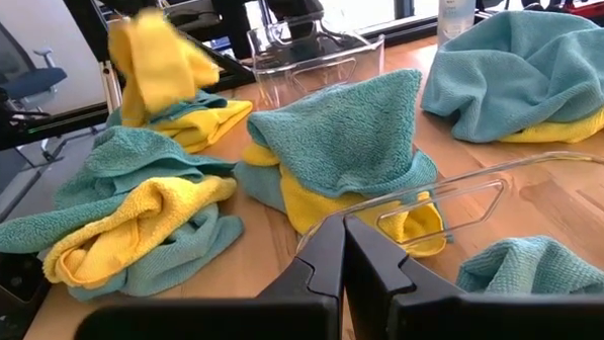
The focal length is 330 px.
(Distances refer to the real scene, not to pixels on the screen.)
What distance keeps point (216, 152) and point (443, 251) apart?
32.7 centimetres

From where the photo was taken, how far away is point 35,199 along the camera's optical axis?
272.5cm

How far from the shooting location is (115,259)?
26.5 cm

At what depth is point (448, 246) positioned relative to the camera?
0.265 m

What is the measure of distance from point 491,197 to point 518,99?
14.0 centimetres

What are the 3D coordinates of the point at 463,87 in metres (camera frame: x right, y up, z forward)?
(0.192, 0.098, 0.382)

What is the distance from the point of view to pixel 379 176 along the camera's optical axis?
9.25 inches

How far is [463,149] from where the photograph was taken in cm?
36.3

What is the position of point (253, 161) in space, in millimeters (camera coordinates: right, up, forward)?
(-49, 9, 340)

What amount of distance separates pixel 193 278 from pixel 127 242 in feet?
0.208

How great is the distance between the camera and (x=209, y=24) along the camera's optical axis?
1032 mm

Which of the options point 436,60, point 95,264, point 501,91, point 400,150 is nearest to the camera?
point 400,150

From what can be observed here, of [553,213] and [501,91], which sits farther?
[501,91]

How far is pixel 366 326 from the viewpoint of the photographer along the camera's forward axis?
7.5 centimetres

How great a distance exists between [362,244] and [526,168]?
315 millimetres

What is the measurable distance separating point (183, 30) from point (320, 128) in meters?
0.918

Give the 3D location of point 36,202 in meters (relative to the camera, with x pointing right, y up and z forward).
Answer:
(-2.128, -0.265, 2.693)

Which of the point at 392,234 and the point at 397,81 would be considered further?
the point at 397,81

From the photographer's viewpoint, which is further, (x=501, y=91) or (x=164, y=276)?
(x=501, y=91)

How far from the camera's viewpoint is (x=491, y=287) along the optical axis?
146mm

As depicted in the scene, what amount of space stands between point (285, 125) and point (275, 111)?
0.147 feet

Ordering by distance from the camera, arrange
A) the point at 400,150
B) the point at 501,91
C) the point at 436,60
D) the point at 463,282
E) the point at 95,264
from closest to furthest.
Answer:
the point at 463,282, the point at 400,150, the point at 95,264, the point at 501,91, the point at 436,60

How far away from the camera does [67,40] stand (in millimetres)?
3111
